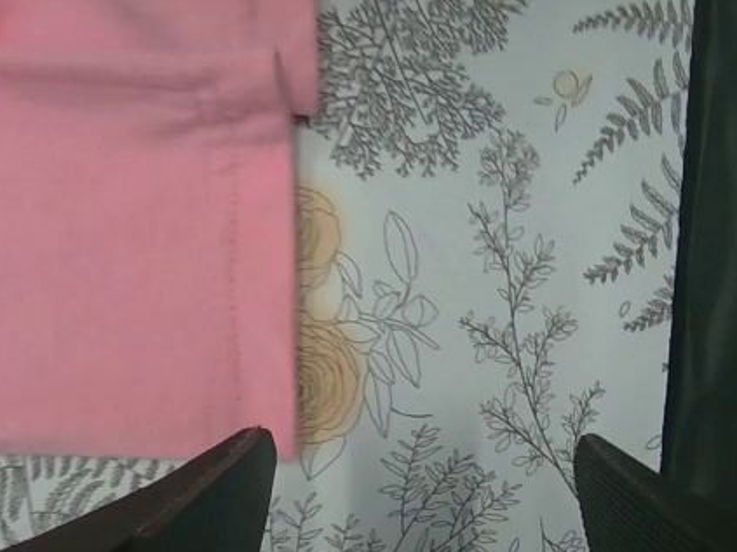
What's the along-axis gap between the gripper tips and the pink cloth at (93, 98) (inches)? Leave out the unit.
3.4
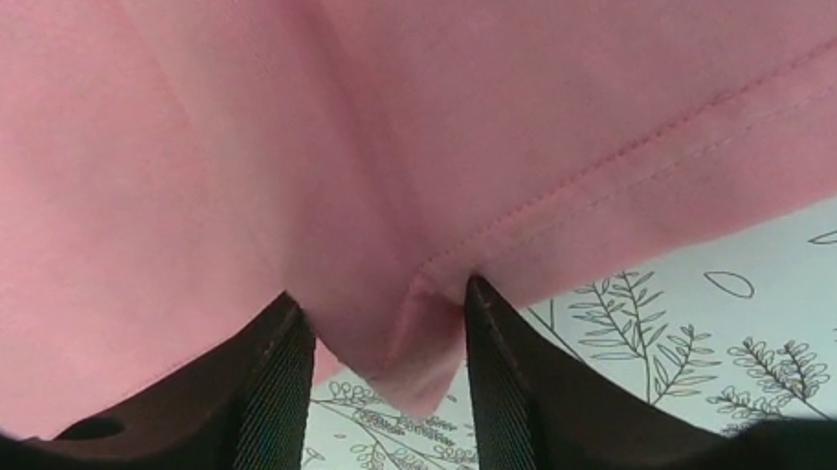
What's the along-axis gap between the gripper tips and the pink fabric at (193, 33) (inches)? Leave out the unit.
0.5
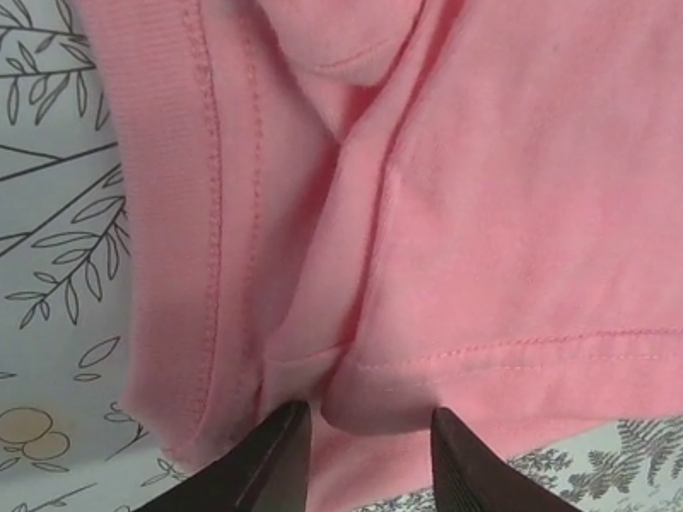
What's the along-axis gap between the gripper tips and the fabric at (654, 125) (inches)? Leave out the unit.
1.3
